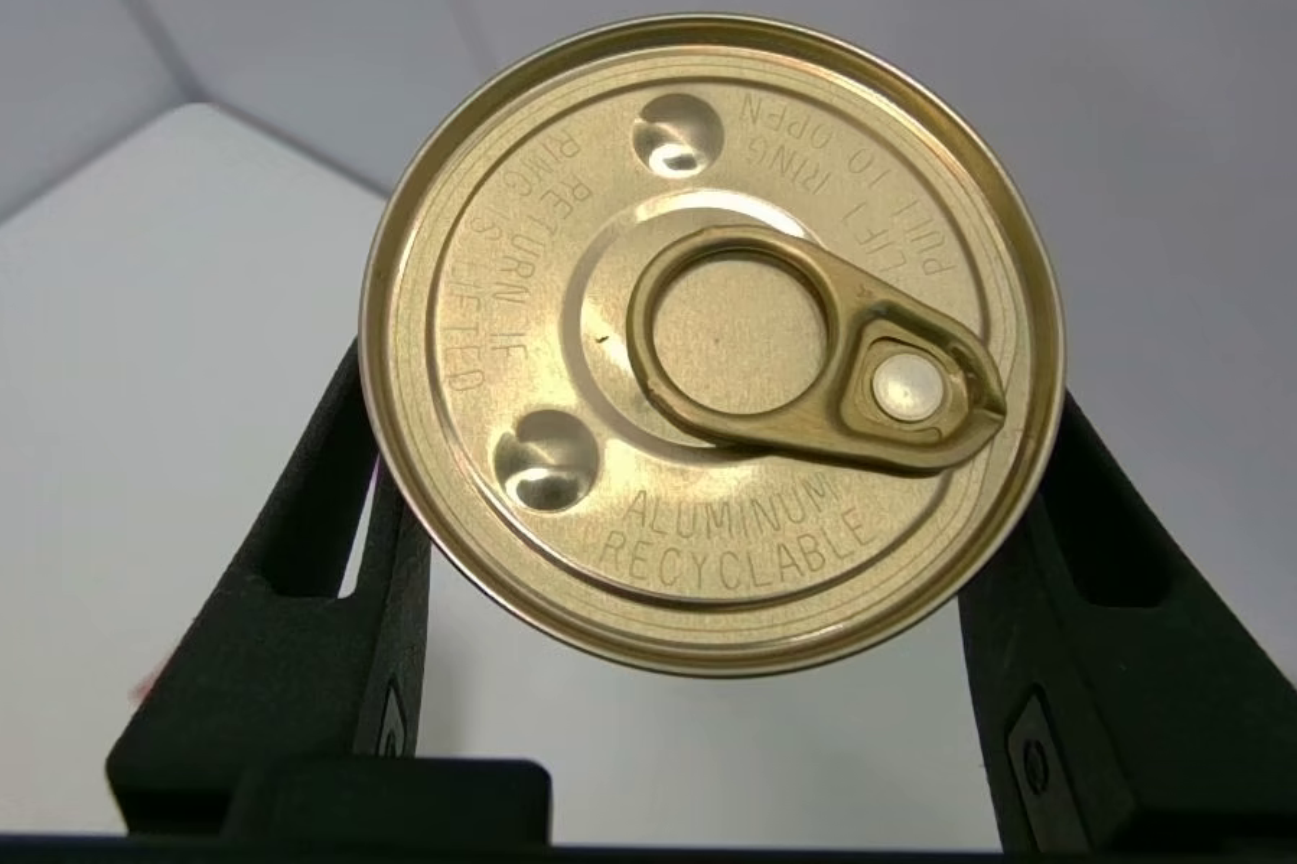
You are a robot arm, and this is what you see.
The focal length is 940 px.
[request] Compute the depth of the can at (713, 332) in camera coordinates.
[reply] about 3.6 inches
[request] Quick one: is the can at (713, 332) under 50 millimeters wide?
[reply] no
